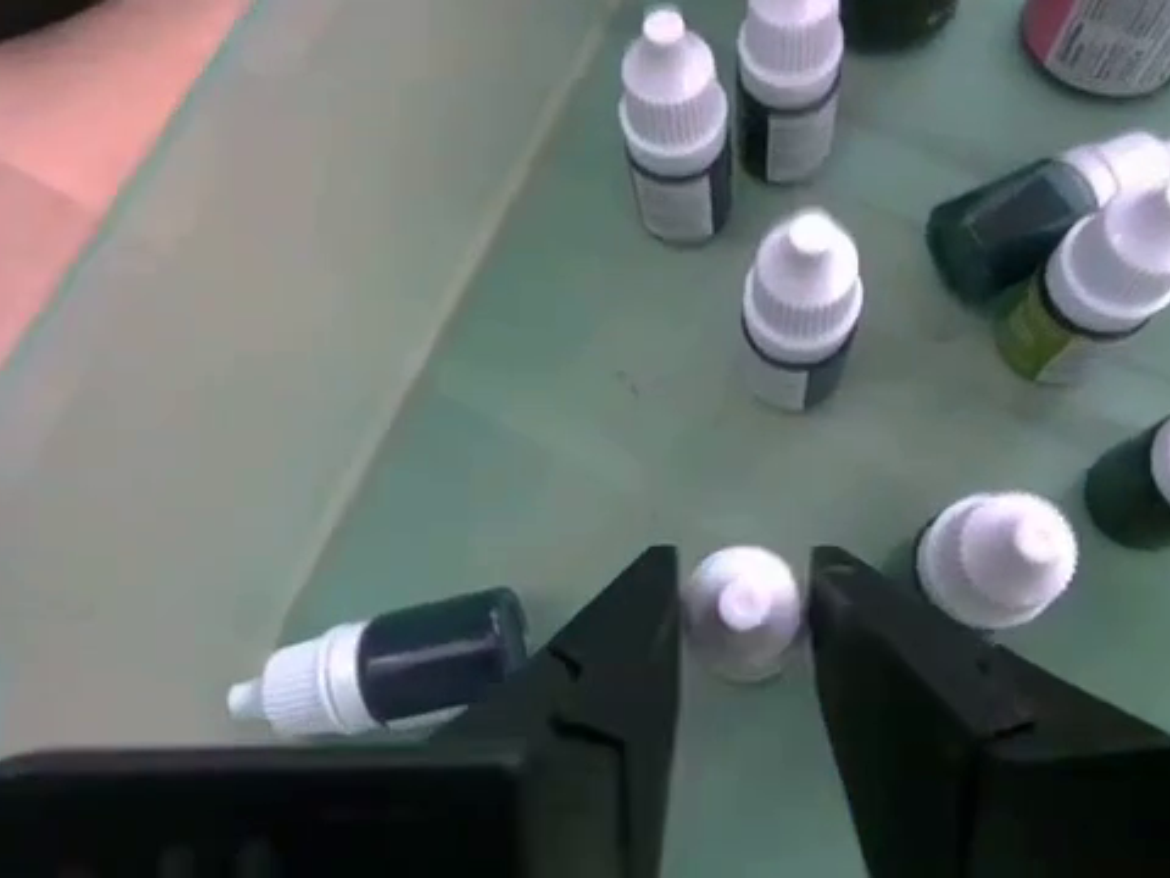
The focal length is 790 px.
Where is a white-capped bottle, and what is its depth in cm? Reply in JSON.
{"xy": [676, 98], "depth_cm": 11.9}
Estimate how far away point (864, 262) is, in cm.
15.5
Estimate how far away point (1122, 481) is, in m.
0.126
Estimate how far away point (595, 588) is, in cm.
14.3
